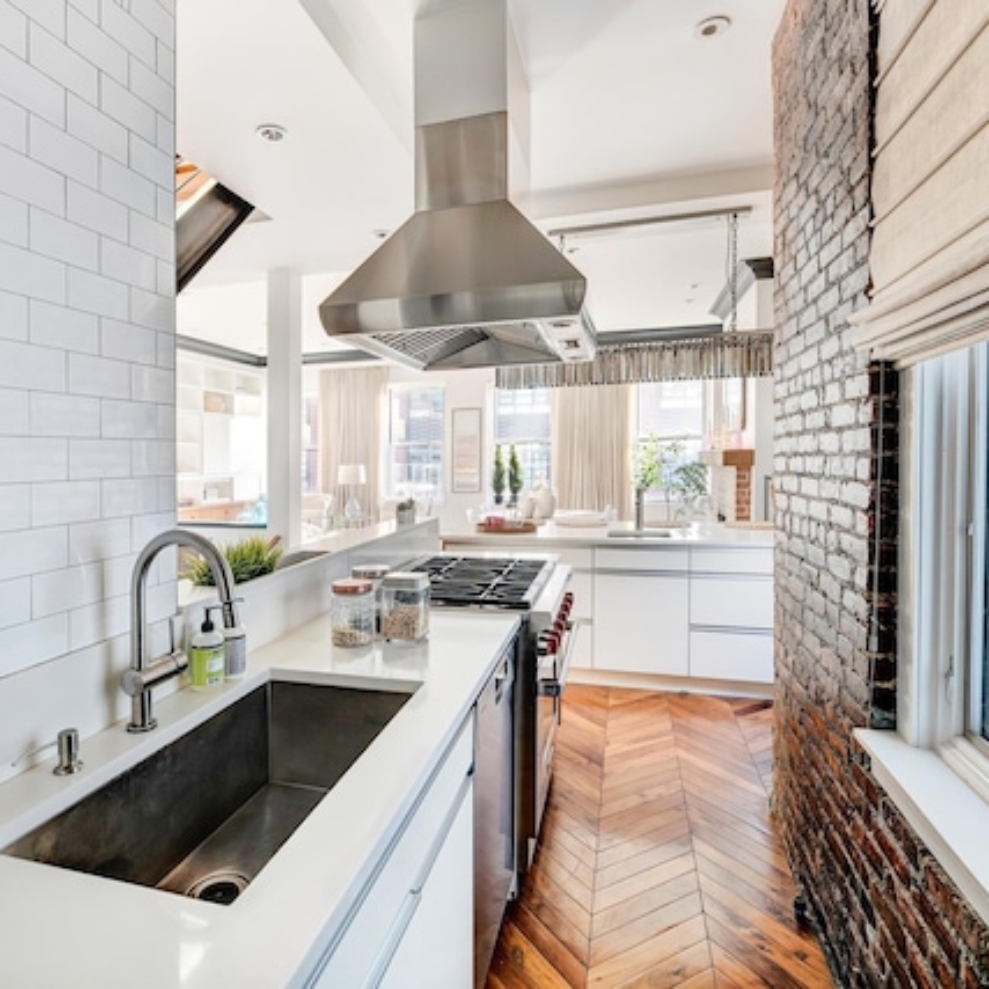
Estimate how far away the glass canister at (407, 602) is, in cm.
187.1
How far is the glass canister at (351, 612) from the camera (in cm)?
181.9
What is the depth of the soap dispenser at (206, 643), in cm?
146.2
